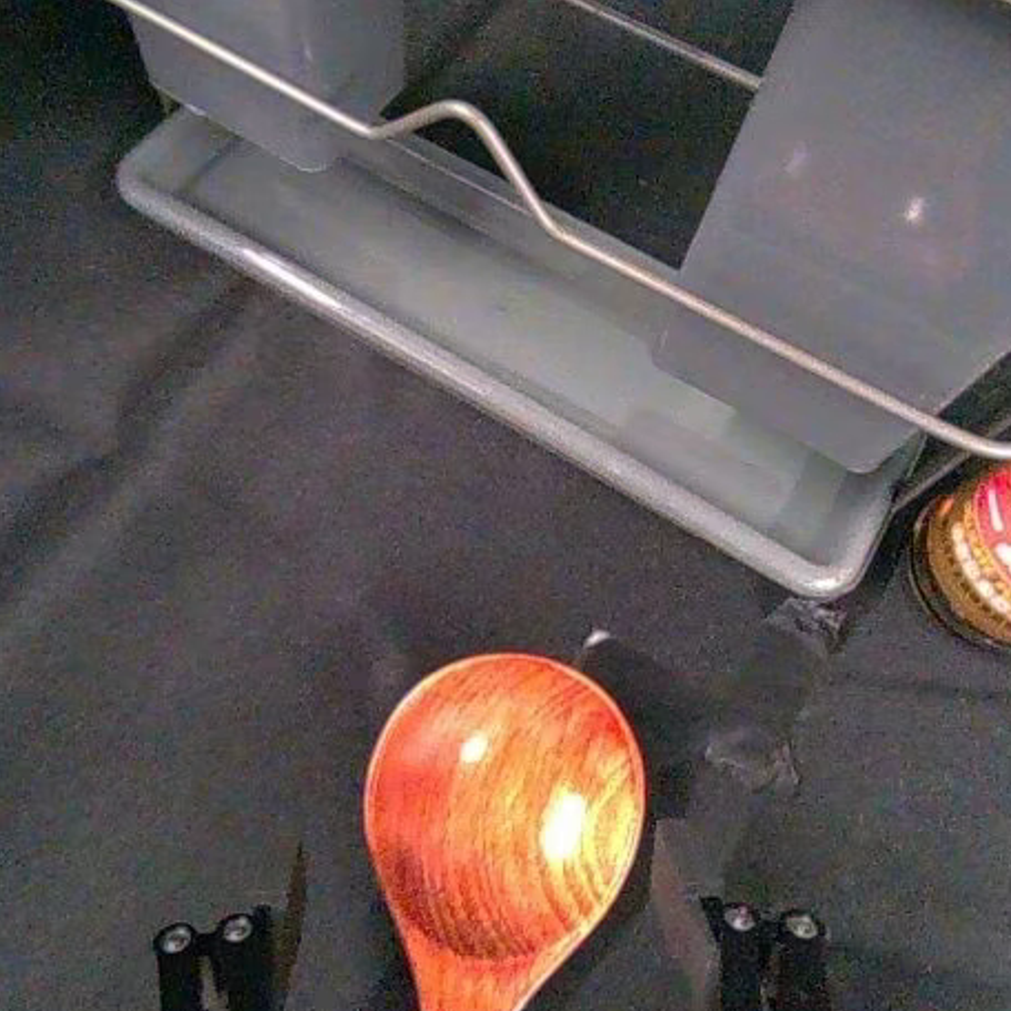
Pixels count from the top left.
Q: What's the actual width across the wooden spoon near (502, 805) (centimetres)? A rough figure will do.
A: 6
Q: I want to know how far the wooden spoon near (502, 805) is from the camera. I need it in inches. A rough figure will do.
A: 8
